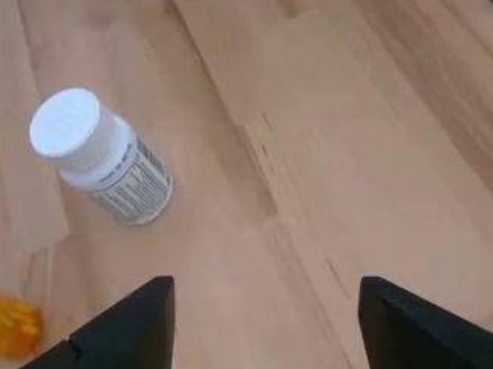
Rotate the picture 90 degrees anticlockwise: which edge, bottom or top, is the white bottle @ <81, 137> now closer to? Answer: bottom
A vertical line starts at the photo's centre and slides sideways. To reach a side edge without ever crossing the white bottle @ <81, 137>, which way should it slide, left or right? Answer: right
